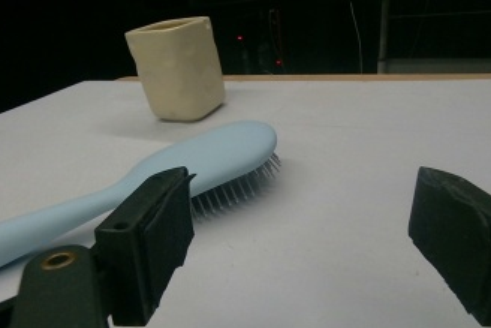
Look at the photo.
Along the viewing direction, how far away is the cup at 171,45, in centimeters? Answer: about 34 centimeters
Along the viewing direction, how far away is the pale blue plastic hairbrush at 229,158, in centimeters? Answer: about 22 centimeters
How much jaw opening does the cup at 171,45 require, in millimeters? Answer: about 95 millimeters
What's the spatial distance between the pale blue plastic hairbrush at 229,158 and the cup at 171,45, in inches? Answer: about 8 inches
